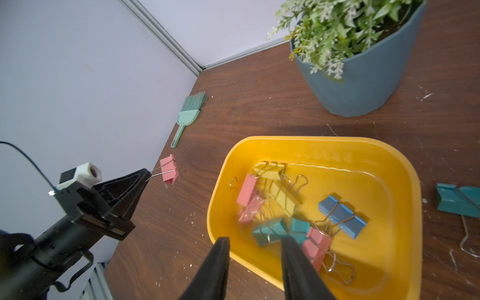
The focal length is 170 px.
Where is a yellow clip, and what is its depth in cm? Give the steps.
Position in the image: (289, 203)
Opposite edges: (271, 184), (296, 211)
Span in pixels = √((296 - 271)² + (211 - 184)²) = 37 px
True span ≈ 5.4 cm
Distance = focal length · true span / span in pixels = 170 · 5.4 / 37 = 24.8 cm
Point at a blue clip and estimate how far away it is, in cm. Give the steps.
Position in the image: (340, 215)
Opposite edges: (334, 224), (347, 207)
Span in pixels = √((347 - 334)² + (224 - 207)²) = 21 px
True span ≈ 2.8 cm
Distance = focal length · true span / span in pixels = 170 · 2.8 / 21 = 22.7 cm
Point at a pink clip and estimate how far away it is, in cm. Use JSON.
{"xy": [315, 246], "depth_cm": 21.0}
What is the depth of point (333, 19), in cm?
16.0
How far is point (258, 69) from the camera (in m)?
0.483
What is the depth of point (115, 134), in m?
0.526
